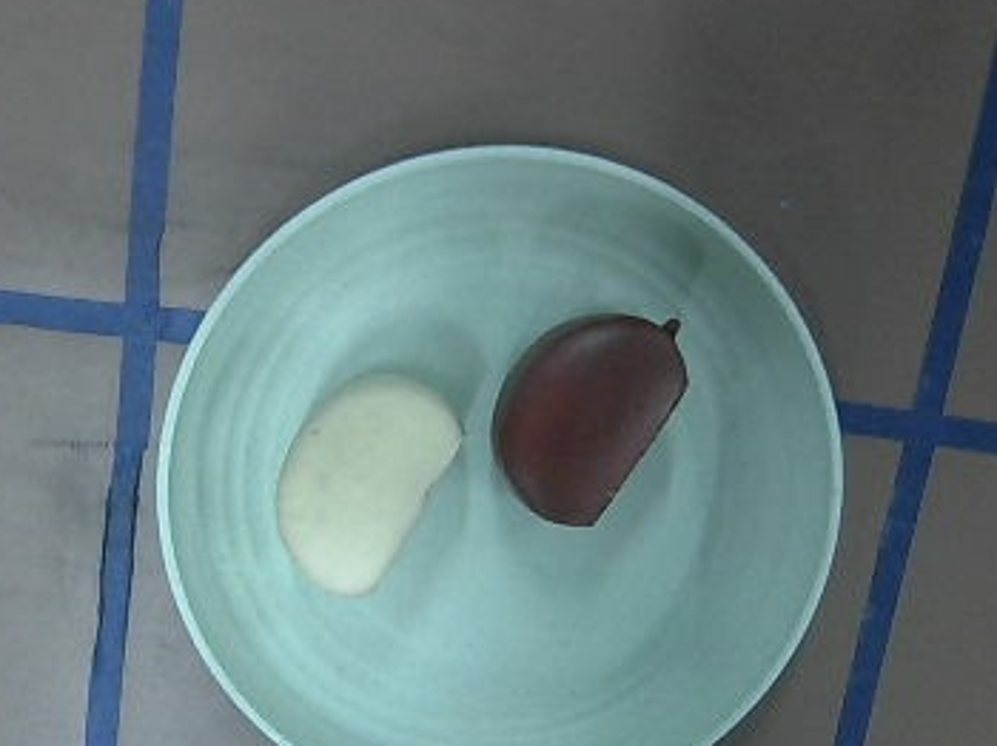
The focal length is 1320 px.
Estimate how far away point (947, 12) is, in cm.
37.9
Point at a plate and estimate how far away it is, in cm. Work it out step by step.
Location: (534, 667)
Edges: (160, 482), (841, 482)
Size in pixels = 841 - 160 = 681 px
Real size ~ 19.8 cm
Distance = focal length * real size / size in pixels = 1320 * 19.8 / 681 = 38.4 cm
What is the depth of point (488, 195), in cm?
37.5
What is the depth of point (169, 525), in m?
0.379
